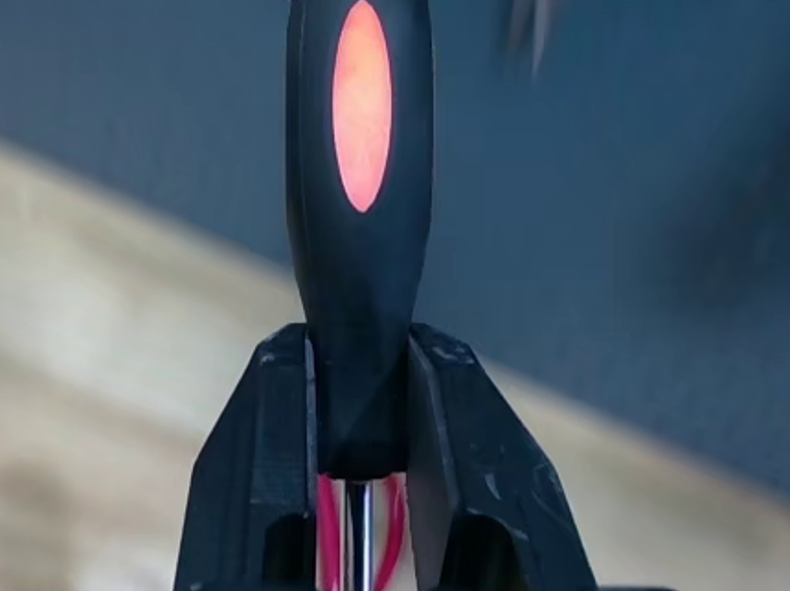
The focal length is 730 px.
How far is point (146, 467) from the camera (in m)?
0.30
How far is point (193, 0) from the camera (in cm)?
27.1
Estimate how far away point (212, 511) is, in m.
0.08
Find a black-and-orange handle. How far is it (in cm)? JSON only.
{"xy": [359, 144], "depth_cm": 11.0}
